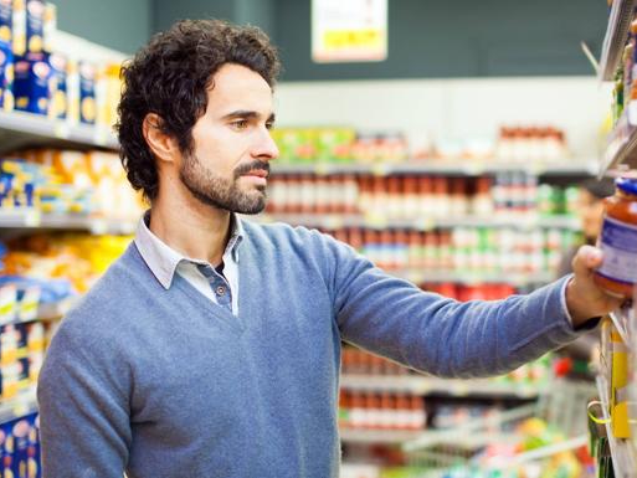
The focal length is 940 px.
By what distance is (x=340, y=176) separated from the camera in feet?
21.9

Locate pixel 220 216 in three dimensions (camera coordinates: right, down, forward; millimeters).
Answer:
(-214, -49, 2070)

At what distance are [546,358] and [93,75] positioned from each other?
12.0 ft

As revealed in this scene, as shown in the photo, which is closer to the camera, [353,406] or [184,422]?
[184,422]

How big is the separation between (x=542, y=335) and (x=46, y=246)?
3.00 m

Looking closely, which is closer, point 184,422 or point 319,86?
point 184,422

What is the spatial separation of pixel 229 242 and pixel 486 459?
2.77 m

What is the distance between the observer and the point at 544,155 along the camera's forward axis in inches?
247

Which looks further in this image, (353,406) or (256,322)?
(353,406)

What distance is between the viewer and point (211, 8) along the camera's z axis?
699 centimetres

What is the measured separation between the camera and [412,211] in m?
6.52

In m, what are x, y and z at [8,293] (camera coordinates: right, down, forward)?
(-1.12, 0.20, 3.44)

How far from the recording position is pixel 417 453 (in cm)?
489

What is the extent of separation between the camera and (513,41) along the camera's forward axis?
7429 mm

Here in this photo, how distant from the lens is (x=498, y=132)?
266 inches

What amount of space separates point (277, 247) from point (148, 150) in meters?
0.37

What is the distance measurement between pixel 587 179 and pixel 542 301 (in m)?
5.23

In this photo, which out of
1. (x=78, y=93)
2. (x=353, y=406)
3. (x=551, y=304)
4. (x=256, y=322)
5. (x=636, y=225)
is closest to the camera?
(x=636, y=225)

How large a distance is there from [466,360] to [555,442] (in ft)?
9.07

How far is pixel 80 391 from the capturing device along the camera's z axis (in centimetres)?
183

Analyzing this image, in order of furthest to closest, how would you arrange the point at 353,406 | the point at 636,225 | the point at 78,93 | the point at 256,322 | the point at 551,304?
the point at 353,406
the point at 78,93
the point at 256,322
the point at 551,304
the point at 636,225

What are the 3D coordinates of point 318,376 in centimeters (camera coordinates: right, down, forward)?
(0, 30, 203)

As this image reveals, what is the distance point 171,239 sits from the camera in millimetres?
2058
